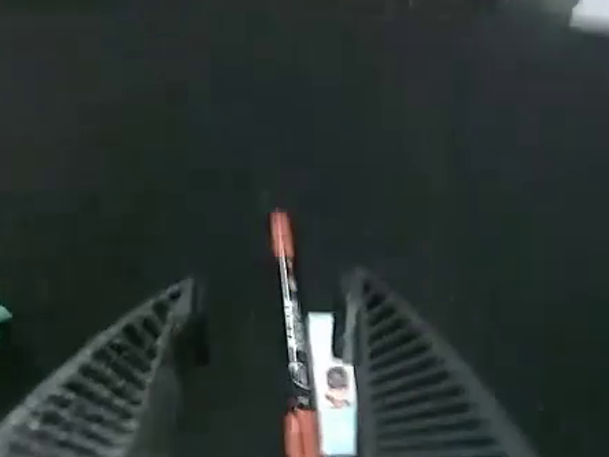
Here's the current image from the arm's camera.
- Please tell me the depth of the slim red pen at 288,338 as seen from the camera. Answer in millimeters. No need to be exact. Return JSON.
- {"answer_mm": 282}
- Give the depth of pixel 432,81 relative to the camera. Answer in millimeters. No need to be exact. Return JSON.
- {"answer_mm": 381}
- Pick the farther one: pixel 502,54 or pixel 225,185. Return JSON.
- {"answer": "pixel 502,54"}
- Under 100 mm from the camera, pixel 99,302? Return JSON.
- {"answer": false}
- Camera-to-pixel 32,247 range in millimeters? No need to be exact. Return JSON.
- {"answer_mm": 287}
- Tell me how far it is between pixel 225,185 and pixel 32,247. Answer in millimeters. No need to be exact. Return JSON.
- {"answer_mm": 100}
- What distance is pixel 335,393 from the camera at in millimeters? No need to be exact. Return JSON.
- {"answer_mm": 266}
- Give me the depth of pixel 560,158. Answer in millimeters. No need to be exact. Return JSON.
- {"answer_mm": 362}
